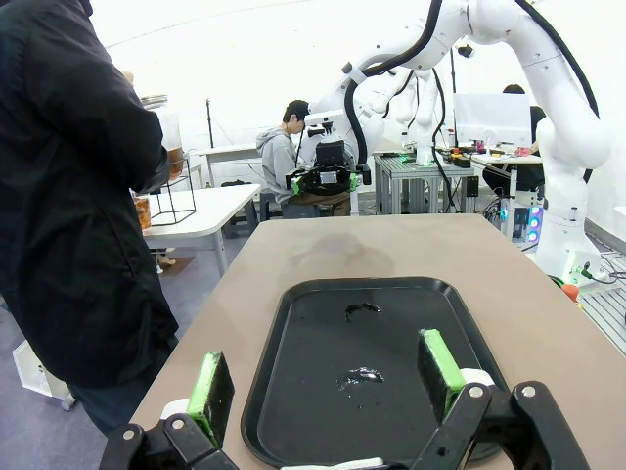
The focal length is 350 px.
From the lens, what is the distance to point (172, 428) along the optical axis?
89 millimetres

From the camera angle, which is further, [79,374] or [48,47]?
[79,374]

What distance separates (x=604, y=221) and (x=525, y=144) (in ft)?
5.33

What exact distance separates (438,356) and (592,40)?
3800 mm

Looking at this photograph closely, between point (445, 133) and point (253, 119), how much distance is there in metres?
2.20

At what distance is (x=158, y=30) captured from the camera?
3399 millimetres

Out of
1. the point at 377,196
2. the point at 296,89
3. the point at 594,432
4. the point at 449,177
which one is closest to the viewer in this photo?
the point at 594,432

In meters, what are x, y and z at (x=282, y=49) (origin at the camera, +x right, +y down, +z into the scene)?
(-0.433, -2.299, 3.526)

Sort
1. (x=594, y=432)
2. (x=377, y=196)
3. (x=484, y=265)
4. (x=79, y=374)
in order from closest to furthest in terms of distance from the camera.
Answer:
1. (x=594, y=432)
2. (x=79, y=374)
3. (x=484, y=265)
4. (x=377, y=196)

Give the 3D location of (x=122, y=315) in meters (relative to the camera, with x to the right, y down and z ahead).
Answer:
(-0.279, 0.088, 0.440)

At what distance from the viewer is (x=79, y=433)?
3.699ft

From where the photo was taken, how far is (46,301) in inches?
14.17

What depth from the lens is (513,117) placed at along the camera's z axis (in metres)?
2.03

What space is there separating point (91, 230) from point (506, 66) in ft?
14.56

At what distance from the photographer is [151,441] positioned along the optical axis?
89 mm

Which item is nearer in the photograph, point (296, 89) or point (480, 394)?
point (480, 394)

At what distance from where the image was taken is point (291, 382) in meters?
0.37

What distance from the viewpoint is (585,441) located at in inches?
9.57

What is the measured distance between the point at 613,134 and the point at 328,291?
343.0 centimetres

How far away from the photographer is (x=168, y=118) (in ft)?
2.95

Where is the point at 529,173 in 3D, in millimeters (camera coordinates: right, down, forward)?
(1671, -633, 2437)

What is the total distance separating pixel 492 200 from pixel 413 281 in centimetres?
256.8

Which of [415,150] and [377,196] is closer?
[415,150]
